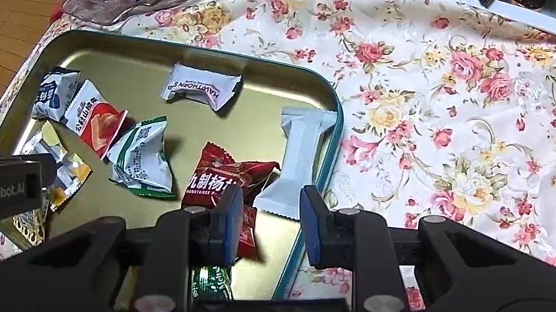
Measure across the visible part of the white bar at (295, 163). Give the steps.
Actual size ≈ 7.8 cm
Edges: (279, 216), (312, 107)
Size in pixels = sqrt((312 - 279)^2 + (216 - 107)^2) = 114 px
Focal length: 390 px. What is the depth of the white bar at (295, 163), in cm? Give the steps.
Distance from the camera = focal length * actual size / size in pixels = 390 * 7.8 / 114 = 26.7 cm
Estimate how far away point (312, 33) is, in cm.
33.0
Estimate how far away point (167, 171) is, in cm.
27.9
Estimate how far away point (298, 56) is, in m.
0.323
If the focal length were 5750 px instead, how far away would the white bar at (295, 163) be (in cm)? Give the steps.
Distance from the camera = focal length * actual size / size in pixels = 5750 * 7.8 / 114 = 393.4 cm
